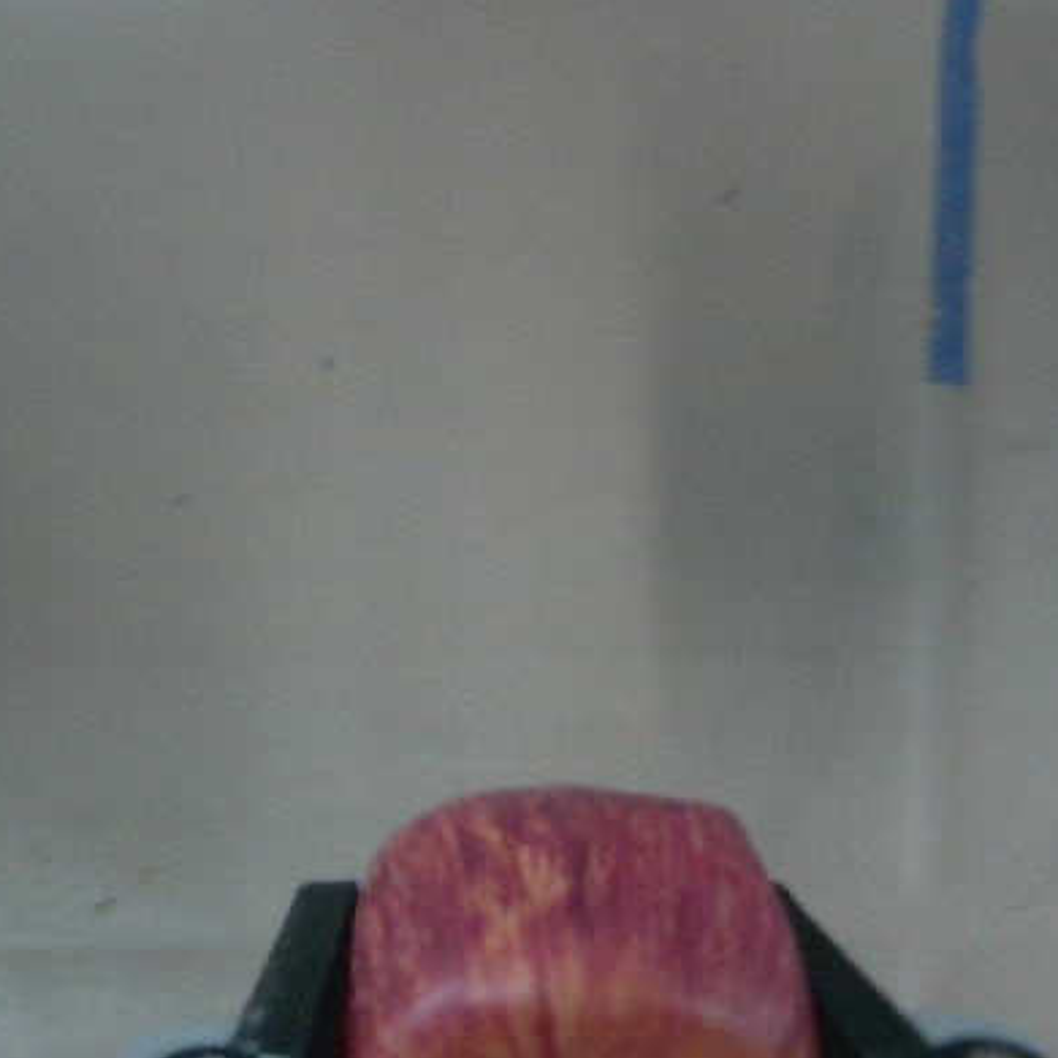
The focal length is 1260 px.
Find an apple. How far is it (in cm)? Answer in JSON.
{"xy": [579, 975], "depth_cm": 12.0}
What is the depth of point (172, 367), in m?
0.303
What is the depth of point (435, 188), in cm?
30.4
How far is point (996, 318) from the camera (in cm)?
31.0
